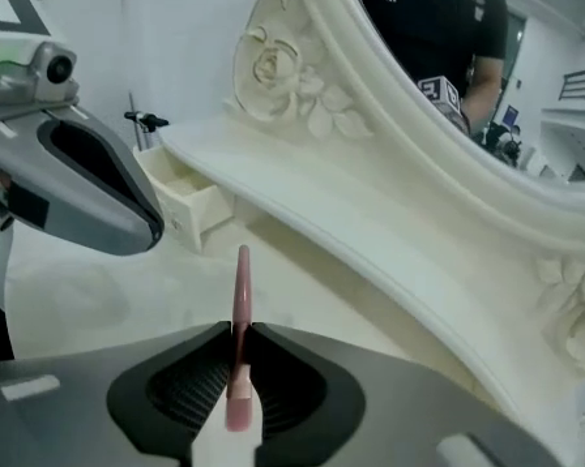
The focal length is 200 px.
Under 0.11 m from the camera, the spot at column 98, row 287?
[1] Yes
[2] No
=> [2]
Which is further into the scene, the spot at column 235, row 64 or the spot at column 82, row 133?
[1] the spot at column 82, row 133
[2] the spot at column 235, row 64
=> [2]
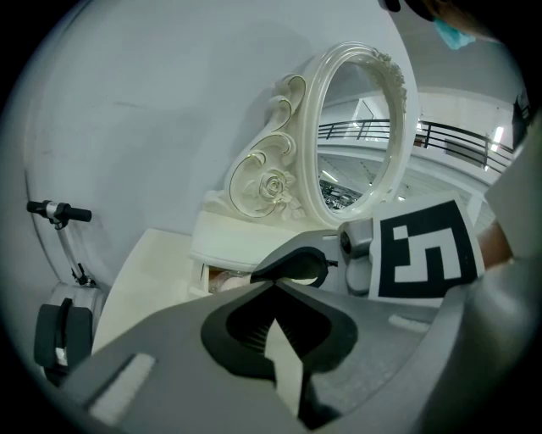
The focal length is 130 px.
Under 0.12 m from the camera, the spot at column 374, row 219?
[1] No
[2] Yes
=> [2]
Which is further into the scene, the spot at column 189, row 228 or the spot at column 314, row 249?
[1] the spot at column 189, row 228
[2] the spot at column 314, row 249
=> [1]
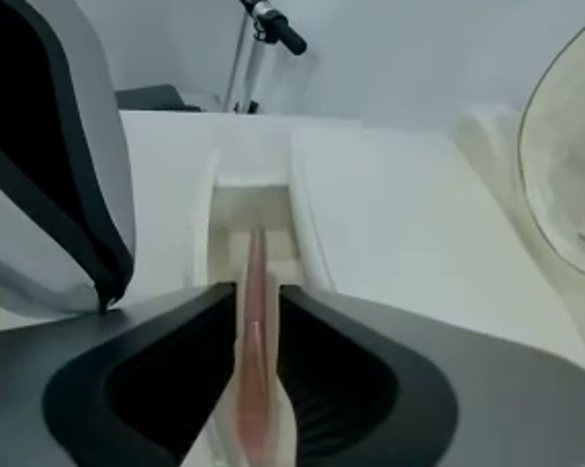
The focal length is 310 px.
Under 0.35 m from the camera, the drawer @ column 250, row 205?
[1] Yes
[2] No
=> [1]
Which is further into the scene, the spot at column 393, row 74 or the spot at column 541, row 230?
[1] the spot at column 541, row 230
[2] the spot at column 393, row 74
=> [2]
